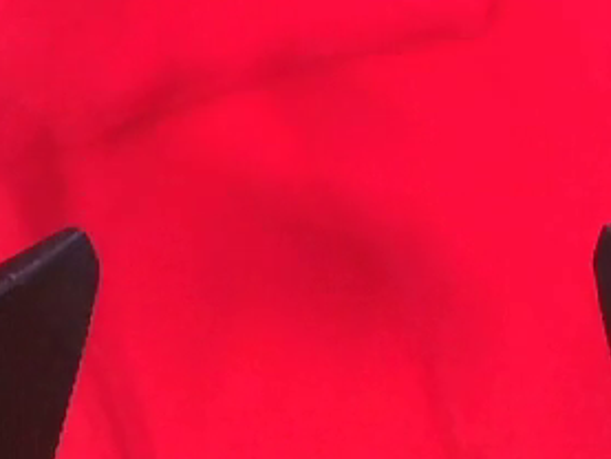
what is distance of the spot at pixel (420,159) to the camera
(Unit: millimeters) The depth is 240 mm.
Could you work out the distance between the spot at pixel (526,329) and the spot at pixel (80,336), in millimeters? Close to 146 mm.
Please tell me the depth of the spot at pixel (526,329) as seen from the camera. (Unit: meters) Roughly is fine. Roughly 0.25 m from the viewpoint.
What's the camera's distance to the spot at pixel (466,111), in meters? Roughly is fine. The camera is 0.24 m from the spot at pixel (466,111).
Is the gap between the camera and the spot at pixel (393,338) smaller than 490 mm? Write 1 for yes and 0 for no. 1
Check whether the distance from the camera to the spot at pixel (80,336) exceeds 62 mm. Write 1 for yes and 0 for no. 1
